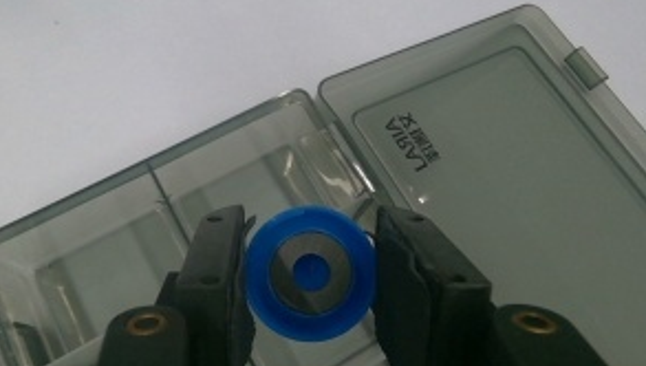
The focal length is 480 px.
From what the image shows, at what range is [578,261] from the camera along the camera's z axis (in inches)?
8.48

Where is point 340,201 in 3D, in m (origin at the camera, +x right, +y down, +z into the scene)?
(0.007, 0.008, 0.213)

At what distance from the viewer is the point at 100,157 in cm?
20.5

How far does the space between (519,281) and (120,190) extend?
0.541 ft

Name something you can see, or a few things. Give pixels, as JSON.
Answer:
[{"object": "small blue ring", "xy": [309, 276]}]

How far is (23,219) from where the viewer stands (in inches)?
5.95

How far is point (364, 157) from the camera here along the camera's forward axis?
188 mm

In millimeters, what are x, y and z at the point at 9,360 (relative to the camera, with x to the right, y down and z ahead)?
(-99, 56, 138)

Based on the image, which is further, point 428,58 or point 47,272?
point 428,58

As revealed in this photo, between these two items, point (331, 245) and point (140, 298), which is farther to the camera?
point (140, 298)

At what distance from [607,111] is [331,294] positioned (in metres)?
0.206

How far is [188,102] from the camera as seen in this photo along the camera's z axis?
0.221m

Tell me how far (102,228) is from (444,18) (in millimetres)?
197

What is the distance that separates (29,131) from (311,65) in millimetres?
135

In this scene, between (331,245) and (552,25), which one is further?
(552,25)

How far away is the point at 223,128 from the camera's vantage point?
0.581 ft

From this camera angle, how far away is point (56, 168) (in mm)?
200

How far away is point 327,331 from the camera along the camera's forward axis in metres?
0.090
